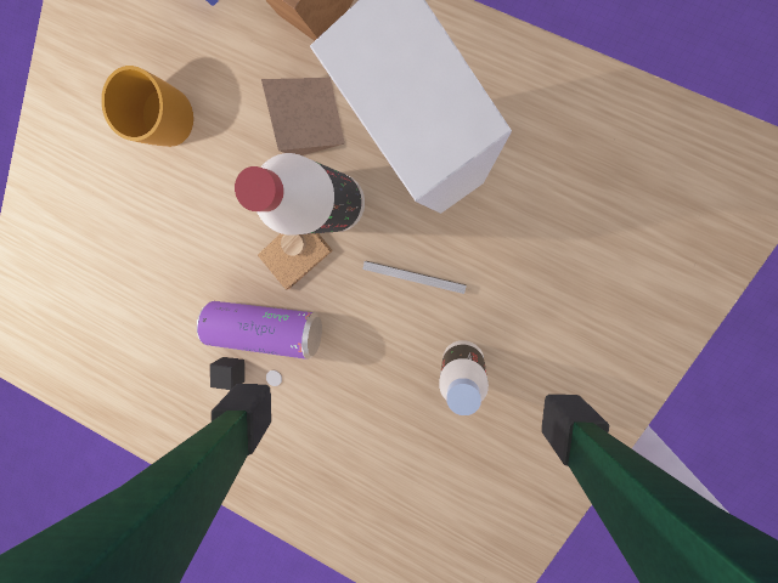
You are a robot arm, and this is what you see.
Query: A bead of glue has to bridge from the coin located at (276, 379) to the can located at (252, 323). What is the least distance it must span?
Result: 3.8 cm
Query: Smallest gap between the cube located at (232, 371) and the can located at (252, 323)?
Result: 2.4 cm
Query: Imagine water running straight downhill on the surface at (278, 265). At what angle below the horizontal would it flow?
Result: 0 deg
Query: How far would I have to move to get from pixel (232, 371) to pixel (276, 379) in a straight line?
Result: 5.3 cm
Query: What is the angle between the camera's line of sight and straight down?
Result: 14 deg
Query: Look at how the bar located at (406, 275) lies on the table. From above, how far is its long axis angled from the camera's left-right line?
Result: 12 deg
